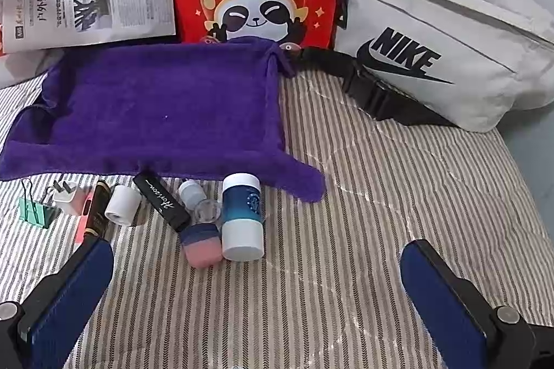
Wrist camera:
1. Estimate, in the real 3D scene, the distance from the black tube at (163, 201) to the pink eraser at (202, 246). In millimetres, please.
My estimate is 67 millimeters.
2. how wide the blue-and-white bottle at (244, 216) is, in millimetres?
37 millimeters wide.
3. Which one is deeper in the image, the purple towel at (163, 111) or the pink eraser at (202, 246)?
The purple towel, I'd say.
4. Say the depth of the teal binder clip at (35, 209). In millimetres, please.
300 millimeters, roughly.
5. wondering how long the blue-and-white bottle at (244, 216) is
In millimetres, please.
Around 80 millimeters, longest side.
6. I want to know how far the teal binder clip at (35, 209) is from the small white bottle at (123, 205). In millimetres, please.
roughly 112 millimeters
